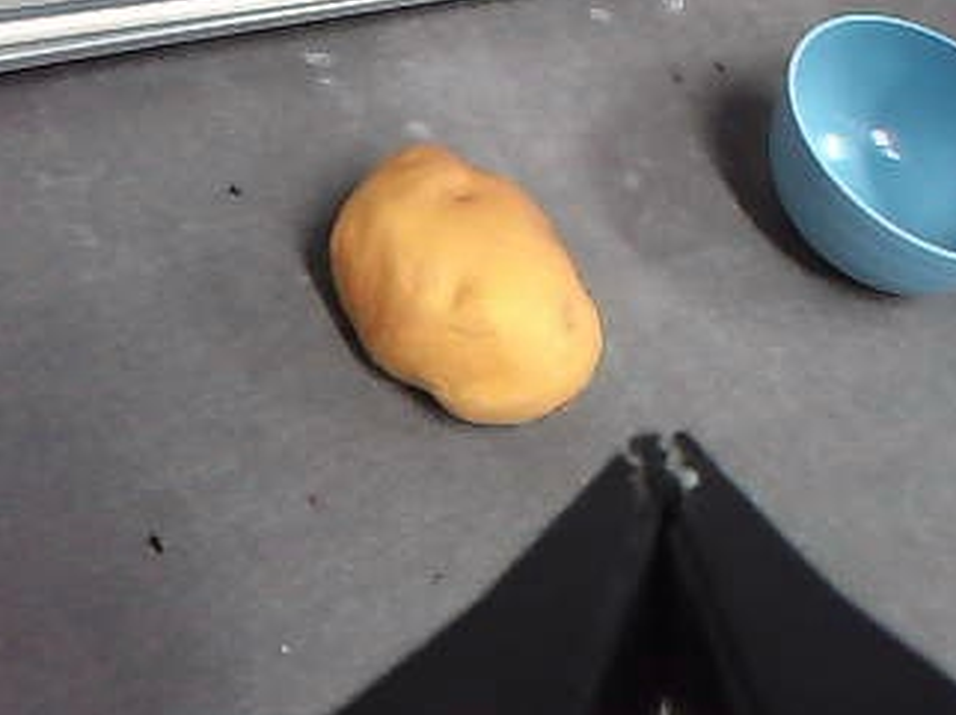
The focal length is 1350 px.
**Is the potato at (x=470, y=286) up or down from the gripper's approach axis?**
Down.

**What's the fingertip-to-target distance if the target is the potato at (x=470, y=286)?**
27.6 cm.

